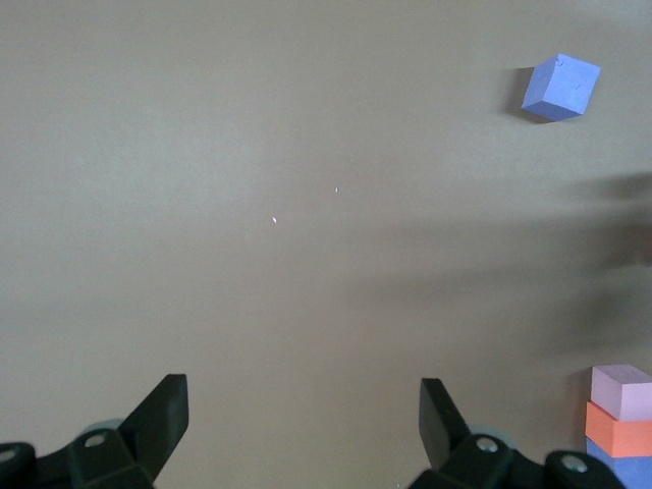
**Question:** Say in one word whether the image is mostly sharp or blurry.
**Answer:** Sharp

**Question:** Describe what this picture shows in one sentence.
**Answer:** A black gripper is held over a plain grey-beige surface with a blue block at the top right and a stack of purple, orange and blue blocks at the bottom right.

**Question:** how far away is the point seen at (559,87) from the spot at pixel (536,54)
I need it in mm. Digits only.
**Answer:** 84

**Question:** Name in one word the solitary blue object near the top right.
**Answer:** Block

